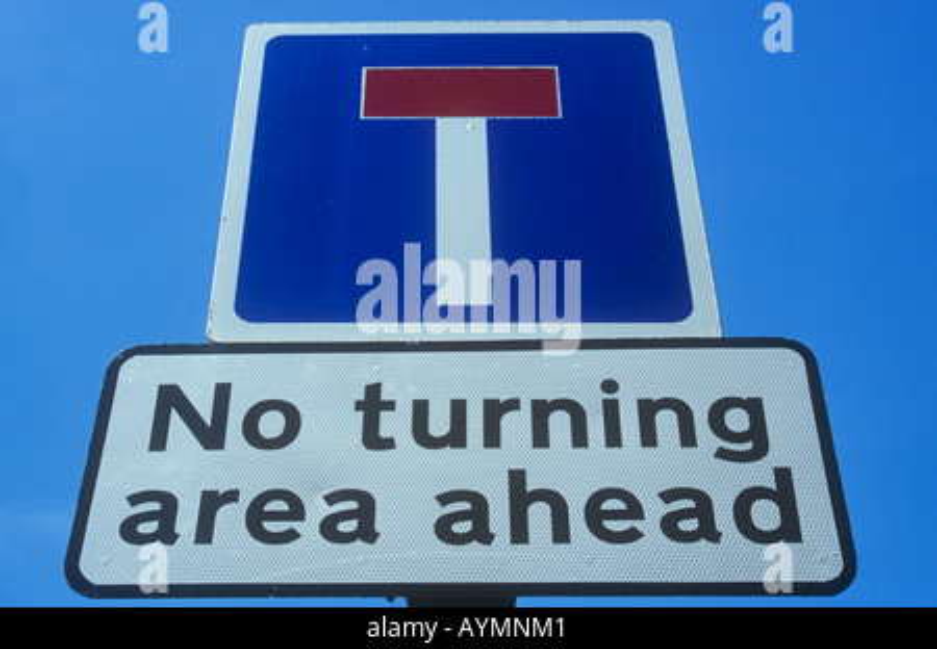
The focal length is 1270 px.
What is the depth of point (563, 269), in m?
1.274
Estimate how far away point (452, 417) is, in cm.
113.8
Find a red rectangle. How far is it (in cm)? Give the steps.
Pixel: (461, 92)
Endpoints: (363, 92), (559, 92)
Size in the image = 559 - 363 = 196 px
Real size ≈ 21.9 cm
Depth = focal length * real size / size in the image = 1270 * 21.9 / 196 = 141.9 cm
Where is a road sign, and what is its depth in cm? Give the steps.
Pixel: (461, 471)
Endpoints: (86, 471), (836, 471)
Size in the image = 836 - 86 = 750 px
Real size ≈ 65.7 cm
Depth = focal length * real size / size in the image = 1270 * 65.7 / 750 = 111.3 cm
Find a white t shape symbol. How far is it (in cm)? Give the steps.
Pixel: (463, 142)
Endpoints: (459, 67), (471, 304)
Size in the image = sqrt((471 - 459)^2 + (304 - 67)^2) = 237 px
Real size ≈ 26.2 cm
Depth = focal length * real size / size in the image = 1270 * 26.2 / 237 = 140.4 cm
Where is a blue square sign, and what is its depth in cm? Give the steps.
Pixel: (459, 184)
Endpoints: (225, 192), (696, 188)
Size in the image = sqrt((696 - 225)^2 + (192 - 188)^2) = 471 px
Real size ≈ 49.6 cm
Depth = focal length * real size / size in the image = 1270 * 49.6 / 471 = 133.7 cm
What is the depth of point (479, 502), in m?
1.095
